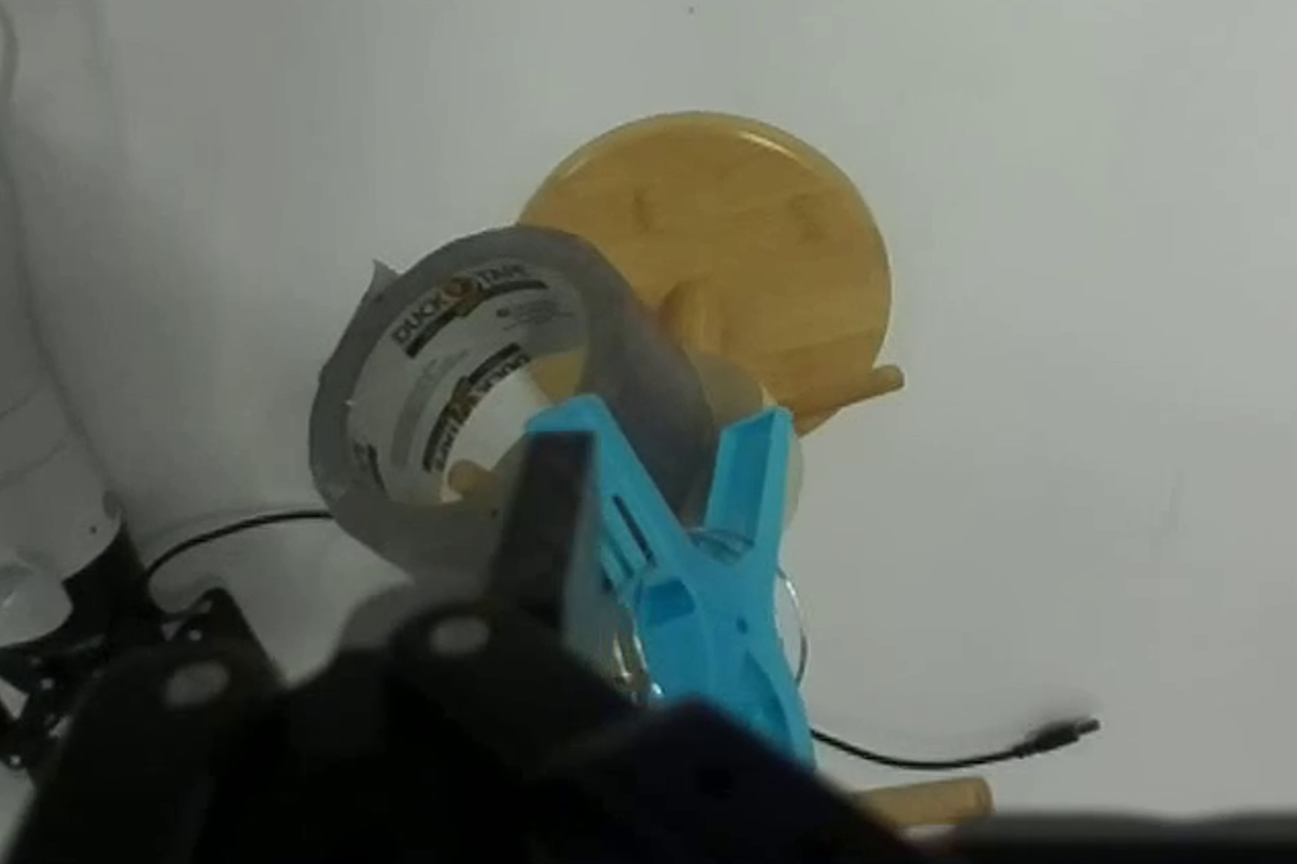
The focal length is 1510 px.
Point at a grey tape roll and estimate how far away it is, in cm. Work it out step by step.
Position in the image: (512, 300)
Opposite edges: (311, 444), (682, 353)
Size in pixels = sqrt((682 - 311)^2 + (444 - 353)^2) = 382 px
True size: about 10.5 cm
Depth = focal length * true size / size in pixels = 1510 * 10.5 / 382 = 41.5 cm
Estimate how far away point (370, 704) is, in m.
0.113
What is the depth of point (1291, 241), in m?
0.626
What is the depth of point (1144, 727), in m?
0.745
